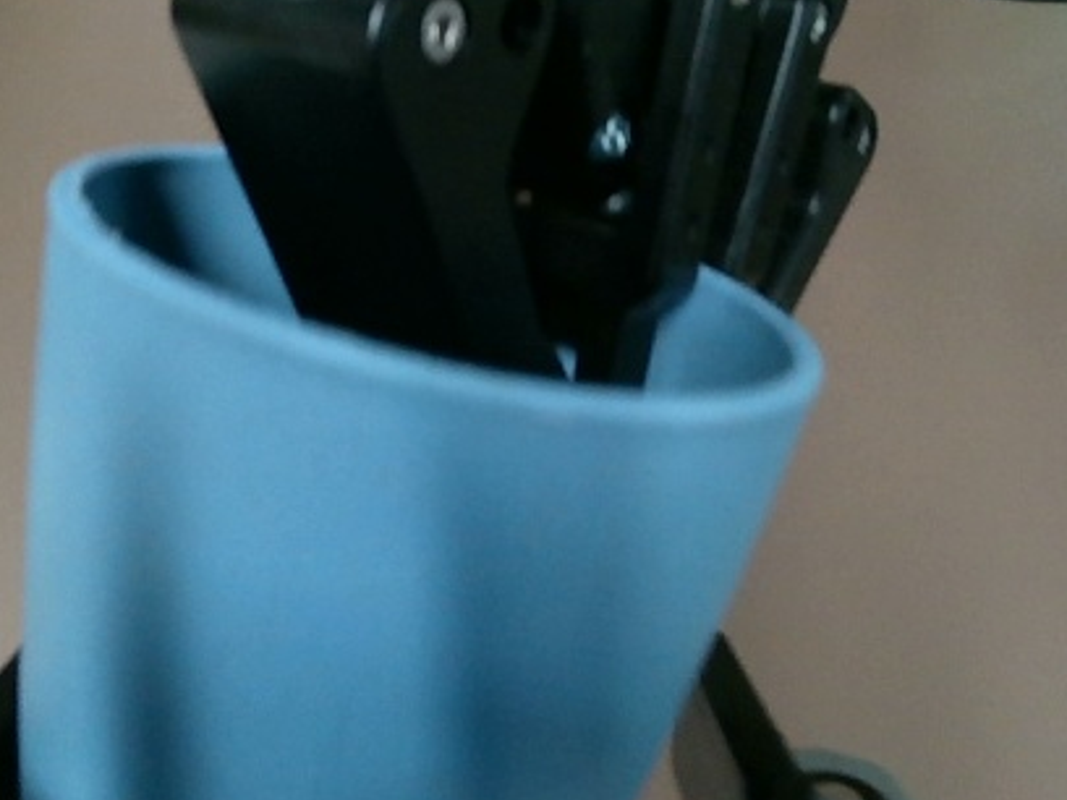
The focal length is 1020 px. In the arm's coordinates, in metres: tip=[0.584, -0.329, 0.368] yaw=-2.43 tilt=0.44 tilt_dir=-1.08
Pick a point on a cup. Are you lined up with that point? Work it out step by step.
Cup: at (390, 571)
Going straight down, the gripper lands at: (386, 650)
Gap right in the picture ≈ -0.003 m
Gap up in the picture ≈ 0.008 m
Picture right, in the arm's axes = (cos(yaw), sin(yaw)) = (cos(-2.43), sin(-2.43)) = (-0.757, -0.653)
Picture up, in the arm's axes = (-sin(yaw), cos(yaw)) = (0.653, -0.757)
Move = gap right * picture right + gap up * picture up = -0.003 * (-0.757, -0.653) + 0.008 * (0.653, -0.757) = (0.007, -0.004) m
New position = tip + move = (0.584, -0.329) + (0.007, -0.004) = (0.591, -0.333) m
Length of the move = sqrt(0.007^2 + (-0.004)^2) = 0.008 m
Lined up (within 0.02 m)? 0.008 < 0.02, so yes
